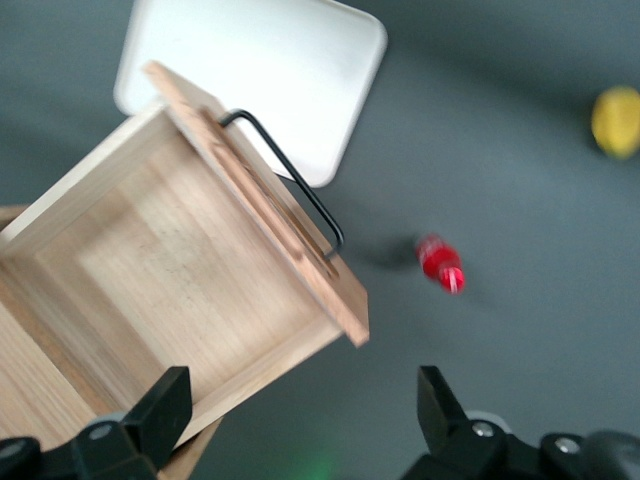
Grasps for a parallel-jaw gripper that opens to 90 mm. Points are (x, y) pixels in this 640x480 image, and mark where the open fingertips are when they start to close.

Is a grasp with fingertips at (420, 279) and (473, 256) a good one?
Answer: Yes

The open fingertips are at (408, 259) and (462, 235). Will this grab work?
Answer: No

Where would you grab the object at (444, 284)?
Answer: [[427, 280], [463, 255]]

